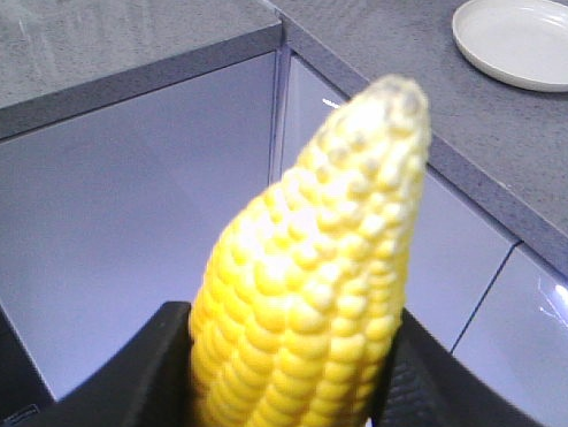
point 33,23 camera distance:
69.8 cm
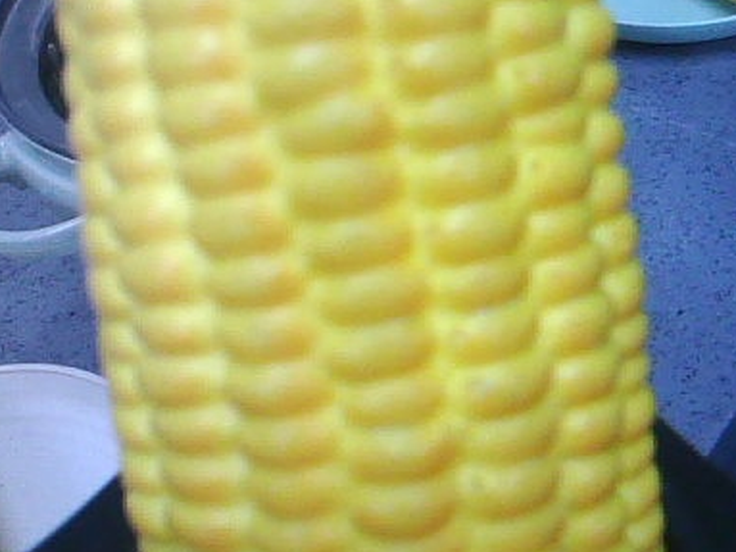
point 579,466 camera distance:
7.9 cm
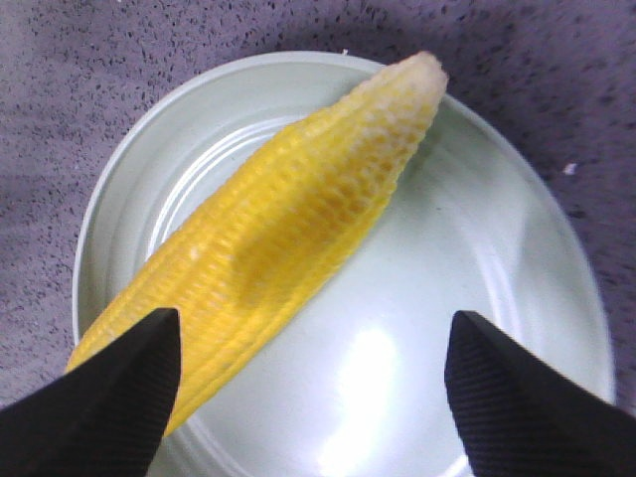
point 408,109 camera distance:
11.8 cm
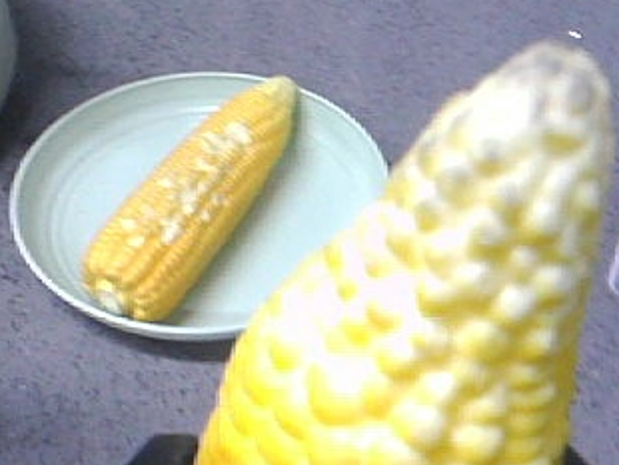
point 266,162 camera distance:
51.6 cm
